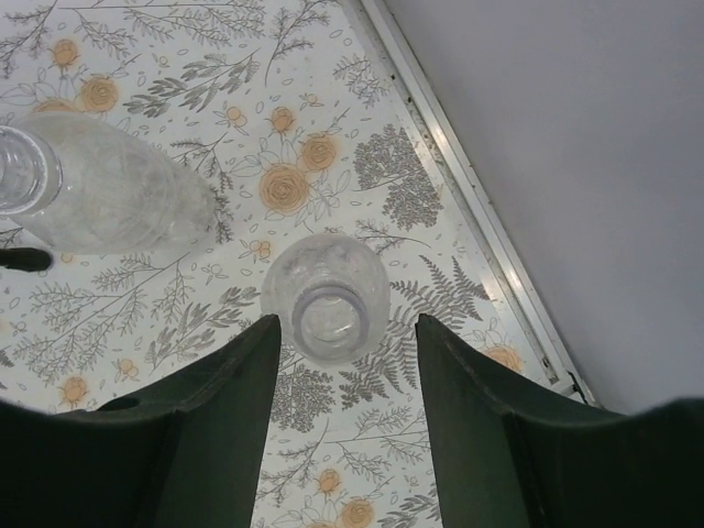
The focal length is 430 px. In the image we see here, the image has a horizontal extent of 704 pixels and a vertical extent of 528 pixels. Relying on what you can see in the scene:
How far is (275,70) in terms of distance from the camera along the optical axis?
0.35 metres

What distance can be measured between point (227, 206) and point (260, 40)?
135 mm

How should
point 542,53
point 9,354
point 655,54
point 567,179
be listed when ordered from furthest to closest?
point 9,354 > point 567,179 > point 542,53 > point 655,54

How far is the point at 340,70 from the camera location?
1.149 ft

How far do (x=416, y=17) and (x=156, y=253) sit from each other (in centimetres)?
28.0

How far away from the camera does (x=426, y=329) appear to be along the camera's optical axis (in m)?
0.13

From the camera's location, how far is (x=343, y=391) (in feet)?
1.19

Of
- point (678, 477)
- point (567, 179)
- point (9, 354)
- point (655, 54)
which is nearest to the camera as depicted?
point (678, 477)

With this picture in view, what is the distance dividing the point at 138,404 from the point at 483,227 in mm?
345

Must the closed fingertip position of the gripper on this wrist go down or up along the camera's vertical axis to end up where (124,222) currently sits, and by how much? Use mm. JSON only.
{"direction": "up", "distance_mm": 40}

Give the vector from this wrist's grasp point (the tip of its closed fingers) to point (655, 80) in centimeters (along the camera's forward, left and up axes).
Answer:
(3.7, -13.3, 10.1)

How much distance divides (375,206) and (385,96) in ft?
0.30

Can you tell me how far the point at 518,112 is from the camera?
286mm

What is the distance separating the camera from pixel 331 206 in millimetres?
355

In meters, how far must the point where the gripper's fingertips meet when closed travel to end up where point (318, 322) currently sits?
0.01

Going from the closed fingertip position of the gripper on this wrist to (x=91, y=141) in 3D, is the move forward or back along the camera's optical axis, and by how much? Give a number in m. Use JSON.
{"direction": "forward", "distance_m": 0.027}

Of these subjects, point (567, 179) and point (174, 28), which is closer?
point (567, 179)

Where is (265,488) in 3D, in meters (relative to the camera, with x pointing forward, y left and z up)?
(0.361, 0.073, -0.185)

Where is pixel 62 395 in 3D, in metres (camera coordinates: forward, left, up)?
(0.342, 0.232, -0.101)

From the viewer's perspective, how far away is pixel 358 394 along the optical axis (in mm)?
364

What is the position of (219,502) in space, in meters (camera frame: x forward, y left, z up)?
(0.082, 0.025, -0.044)

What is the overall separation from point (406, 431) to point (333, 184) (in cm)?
21.8

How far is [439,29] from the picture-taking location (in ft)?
1.05

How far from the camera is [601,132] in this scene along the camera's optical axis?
22.9cm

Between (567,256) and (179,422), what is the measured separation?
32.4 centimetres

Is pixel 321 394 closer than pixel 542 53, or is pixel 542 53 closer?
pixel 542 53

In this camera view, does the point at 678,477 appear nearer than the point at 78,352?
Yes
